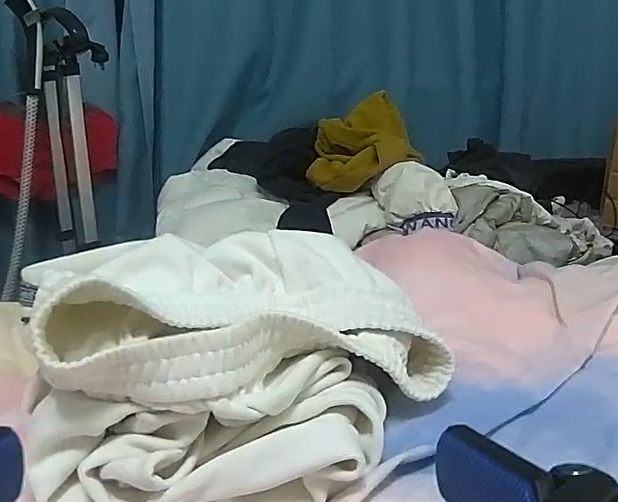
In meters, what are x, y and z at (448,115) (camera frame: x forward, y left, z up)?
(1.829, -0.403, 0.392)

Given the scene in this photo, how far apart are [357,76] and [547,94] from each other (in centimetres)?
58.8

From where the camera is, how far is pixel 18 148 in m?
1.556

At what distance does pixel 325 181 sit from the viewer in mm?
1399

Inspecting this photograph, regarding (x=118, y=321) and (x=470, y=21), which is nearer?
(x=118, y=321)

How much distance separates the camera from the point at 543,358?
1.845 ft

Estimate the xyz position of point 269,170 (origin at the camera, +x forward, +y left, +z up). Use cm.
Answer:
(148.5, 9.0, 18.4)

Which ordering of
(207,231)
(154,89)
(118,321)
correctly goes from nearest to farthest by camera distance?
(118,321)
(207,231)
(154,89)

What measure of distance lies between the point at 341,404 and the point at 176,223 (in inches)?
39.46

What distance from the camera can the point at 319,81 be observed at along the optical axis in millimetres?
1744

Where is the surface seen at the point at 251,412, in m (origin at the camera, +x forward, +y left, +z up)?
(0.389, 0.034, -0.098)

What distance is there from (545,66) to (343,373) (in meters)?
1.678

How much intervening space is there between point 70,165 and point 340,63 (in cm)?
77.4

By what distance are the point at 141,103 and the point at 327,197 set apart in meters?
0.640

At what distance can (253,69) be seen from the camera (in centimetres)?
170.6

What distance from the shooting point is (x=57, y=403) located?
0.377 m

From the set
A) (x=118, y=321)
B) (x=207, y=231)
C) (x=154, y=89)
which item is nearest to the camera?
(x=118, y=321)

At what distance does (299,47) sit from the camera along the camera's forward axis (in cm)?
171.6

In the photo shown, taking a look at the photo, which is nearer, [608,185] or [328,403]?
[328,403]

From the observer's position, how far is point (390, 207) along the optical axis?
1.313 metres

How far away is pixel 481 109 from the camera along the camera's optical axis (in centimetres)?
184.1

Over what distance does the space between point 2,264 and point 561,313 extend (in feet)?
5.089

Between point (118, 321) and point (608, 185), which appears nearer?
point (118, 321)
